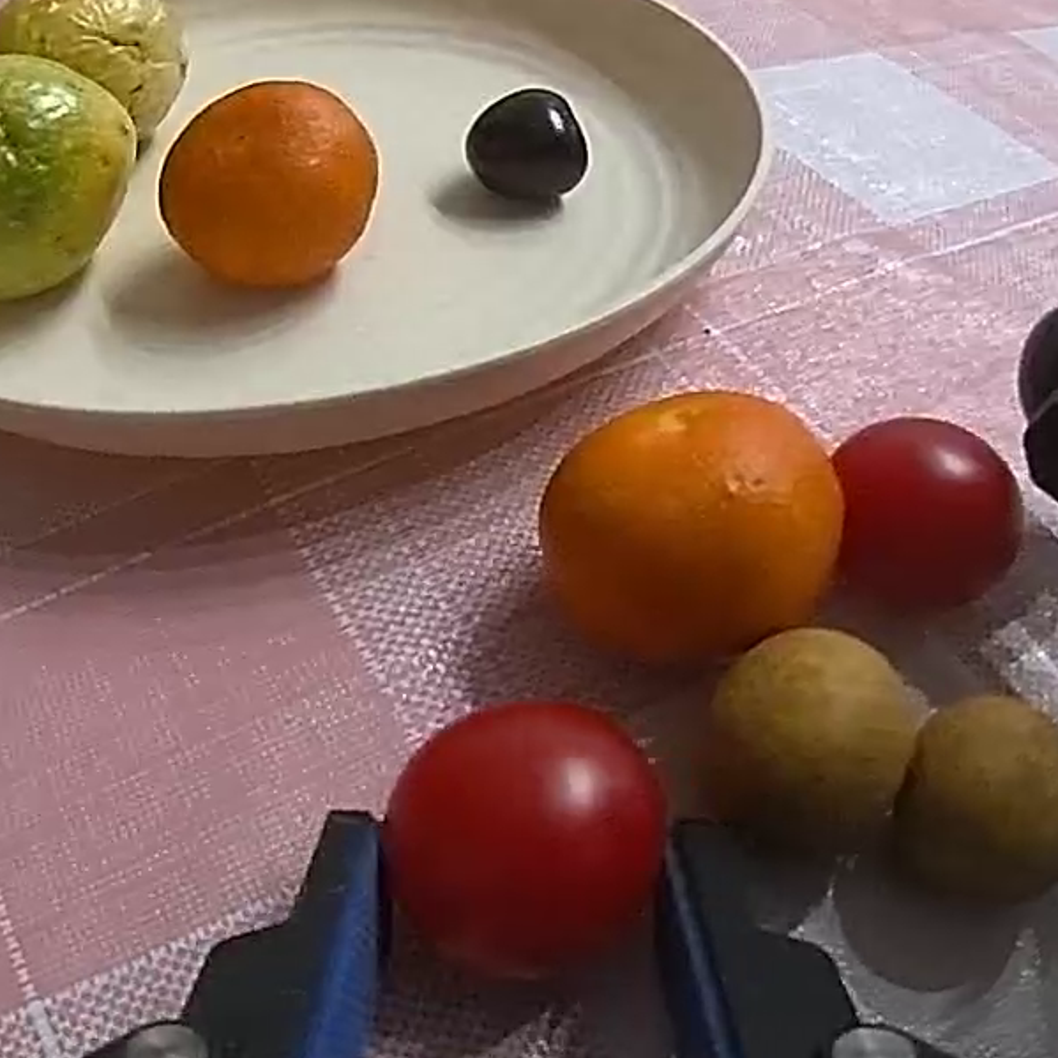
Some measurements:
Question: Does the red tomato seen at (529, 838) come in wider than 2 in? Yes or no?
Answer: No.

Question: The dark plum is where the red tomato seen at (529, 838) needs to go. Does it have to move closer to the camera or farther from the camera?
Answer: farther

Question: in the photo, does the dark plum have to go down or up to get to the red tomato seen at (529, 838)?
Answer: down

